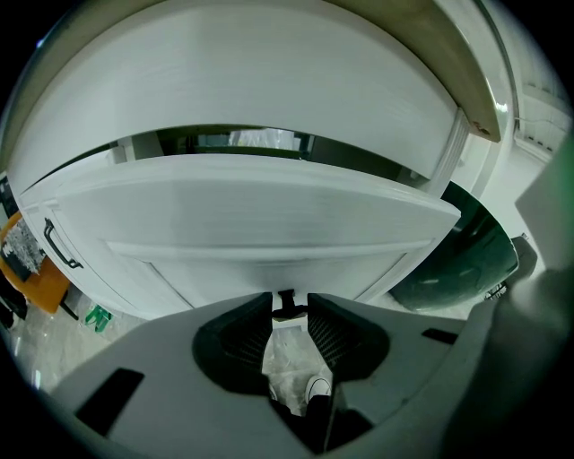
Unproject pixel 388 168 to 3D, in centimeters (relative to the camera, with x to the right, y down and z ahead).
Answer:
(14.5, -8.6, 15.9)

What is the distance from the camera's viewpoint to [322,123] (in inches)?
2.70

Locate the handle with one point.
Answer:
(287,310)

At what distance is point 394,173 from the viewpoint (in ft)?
0.504

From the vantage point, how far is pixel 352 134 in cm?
7.4

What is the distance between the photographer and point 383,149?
0.269ft

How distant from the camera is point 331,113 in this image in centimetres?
6.5

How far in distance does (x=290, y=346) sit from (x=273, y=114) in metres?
0.692

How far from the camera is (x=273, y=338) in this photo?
19.46 inches

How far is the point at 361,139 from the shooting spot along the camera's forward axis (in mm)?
77

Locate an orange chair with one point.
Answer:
(35, 282)

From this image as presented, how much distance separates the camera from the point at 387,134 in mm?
74

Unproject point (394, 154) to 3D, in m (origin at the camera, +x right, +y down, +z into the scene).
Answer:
(0.086, -0.059, 0.085)

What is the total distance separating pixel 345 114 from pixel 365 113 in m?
0.015

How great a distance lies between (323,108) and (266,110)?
0.107 feet
